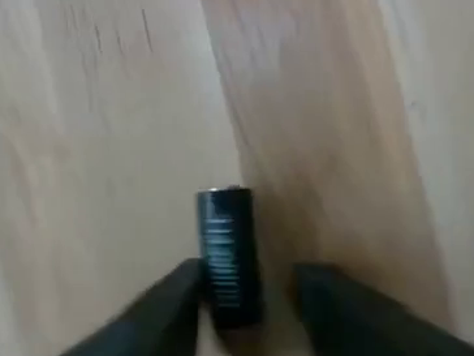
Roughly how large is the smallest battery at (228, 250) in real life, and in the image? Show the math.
Physical span ≈ 2.8 cm
Opposite edges: (222, 187), (237, 327)
Span in the image = √((237 - 222)² + (327 - 187)²) = 141 px
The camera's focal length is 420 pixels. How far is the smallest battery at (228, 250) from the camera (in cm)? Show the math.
Distance = focal length · physical span / span in the image = 420 · 2.8 / 141 = 8.3 cm
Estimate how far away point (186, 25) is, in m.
0.090
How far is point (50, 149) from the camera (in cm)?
9.3
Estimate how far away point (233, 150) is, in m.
0.092
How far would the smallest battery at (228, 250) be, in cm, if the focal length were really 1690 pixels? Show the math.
Distance = focal length · physical span / span in the image = 1690 · 2.8 / 141 = 33.6 cm
